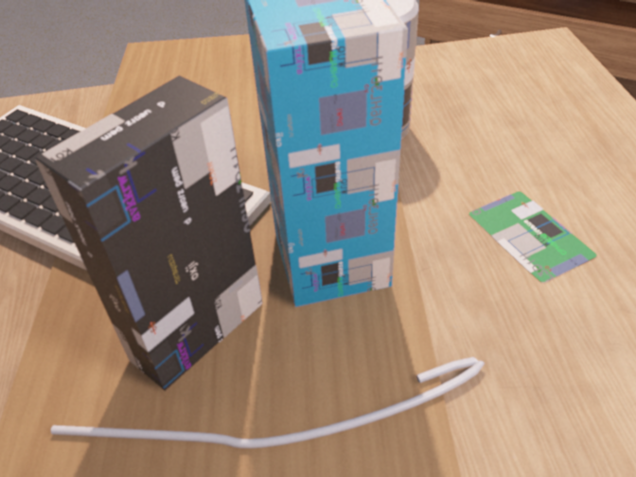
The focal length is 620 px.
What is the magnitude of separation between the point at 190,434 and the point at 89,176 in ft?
0.569

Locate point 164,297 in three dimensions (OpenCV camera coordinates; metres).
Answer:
(-0.088, 0.034, 0.354)

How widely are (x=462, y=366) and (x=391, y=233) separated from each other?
9.6 centimetres

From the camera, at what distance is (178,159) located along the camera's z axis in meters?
0.314

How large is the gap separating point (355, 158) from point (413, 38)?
19.3 cm

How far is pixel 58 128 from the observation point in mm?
582

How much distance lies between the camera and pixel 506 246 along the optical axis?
47.5 cm

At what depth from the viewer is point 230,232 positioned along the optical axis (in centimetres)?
37.6

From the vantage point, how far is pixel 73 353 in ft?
1.381

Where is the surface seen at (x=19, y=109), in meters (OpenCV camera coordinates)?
(-0.296, -0.128, 0.608)

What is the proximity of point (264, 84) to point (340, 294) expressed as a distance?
0.168m

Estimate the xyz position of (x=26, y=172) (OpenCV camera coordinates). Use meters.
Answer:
(-0.255, -0.057, 0.537)

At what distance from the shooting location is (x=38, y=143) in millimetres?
566

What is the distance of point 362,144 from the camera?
0.352 metres

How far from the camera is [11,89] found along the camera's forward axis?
2.006m

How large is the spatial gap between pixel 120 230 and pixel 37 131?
1.125 feet

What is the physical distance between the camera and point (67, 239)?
0.477 meters

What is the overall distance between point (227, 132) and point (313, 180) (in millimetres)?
59
